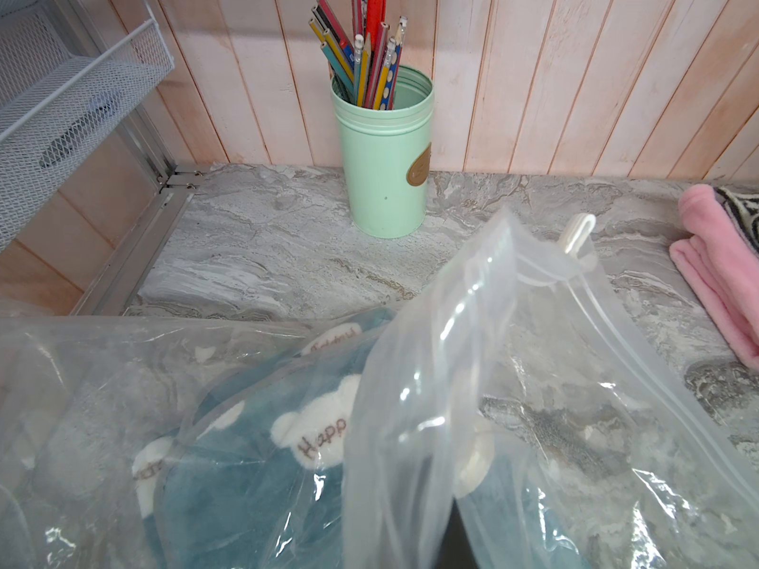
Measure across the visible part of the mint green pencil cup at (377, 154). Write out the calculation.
Actual size ≈ 9.4 cm
Endpoints: (343, 160), (430, 146)
Apparent size = √((430 − 343)² + (160 − 146)²) = 88 px
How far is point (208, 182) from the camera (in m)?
0.460
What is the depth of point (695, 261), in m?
0.381
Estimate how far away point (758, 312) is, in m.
0.318
